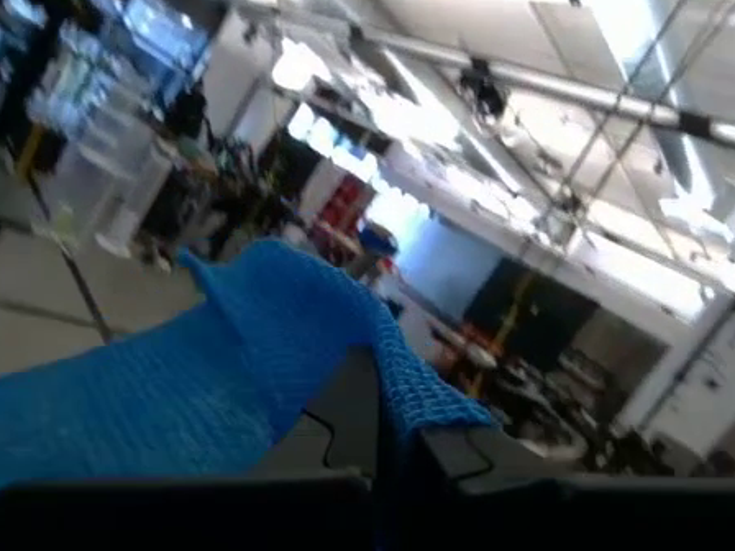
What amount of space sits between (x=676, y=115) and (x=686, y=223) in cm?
249.9

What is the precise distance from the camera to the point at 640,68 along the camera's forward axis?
3098 mm

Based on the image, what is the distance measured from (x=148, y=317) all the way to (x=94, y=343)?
2.258ft

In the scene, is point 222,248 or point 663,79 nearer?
point 663,79

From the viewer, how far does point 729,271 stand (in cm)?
446.1

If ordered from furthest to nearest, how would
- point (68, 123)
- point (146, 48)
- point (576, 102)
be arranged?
point (146, 48) > point (68, 123) > point (576, 102)

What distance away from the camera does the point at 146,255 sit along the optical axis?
4311 mm

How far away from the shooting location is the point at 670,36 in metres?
3.057

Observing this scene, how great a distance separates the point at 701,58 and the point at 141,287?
384.6 cm

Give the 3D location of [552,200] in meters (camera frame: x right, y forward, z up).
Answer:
(1.714, 5.125, 0.699)

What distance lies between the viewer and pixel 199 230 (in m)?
4.806

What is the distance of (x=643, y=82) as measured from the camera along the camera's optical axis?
123.47 inches

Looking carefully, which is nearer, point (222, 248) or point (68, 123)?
point (68, 123)

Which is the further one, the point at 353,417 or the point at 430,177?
the point at 430,177

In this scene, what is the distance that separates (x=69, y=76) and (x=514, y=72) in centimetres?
337.5

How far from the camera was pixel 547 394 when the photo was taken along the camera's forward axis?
2.782 metres

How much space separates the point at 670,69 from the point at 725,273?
216.5 centimetres

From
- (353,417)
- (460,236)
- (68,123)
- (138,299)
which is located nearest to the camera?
(353,417)

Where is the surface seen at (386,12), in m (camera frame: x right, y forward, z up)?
(0.156, 4.681, 2.315)

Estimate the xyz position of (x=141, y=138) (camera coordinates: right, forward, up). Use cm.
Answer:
(-158.5, 359.6, 96.0)

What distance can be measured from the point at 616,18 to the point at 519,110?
1.766 m

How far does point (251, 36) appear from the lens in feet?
17.217

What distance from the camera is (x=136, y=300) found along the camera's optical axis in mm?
3473
